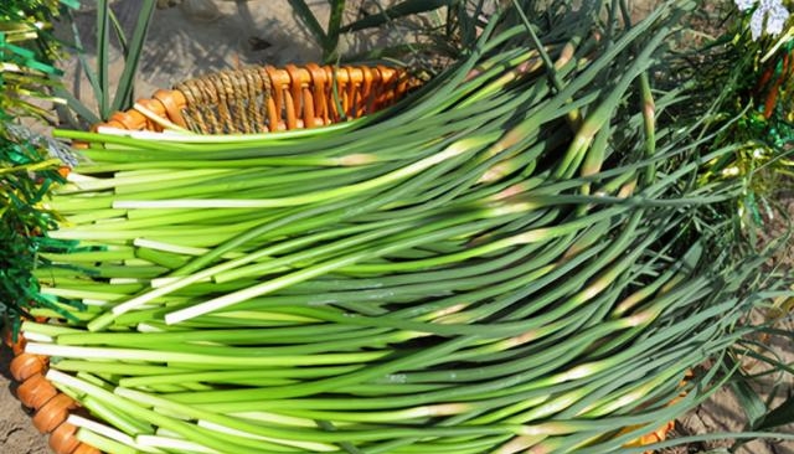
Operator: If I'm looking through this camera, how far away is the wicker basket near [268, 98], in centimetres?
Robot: about 80.9 centimetres
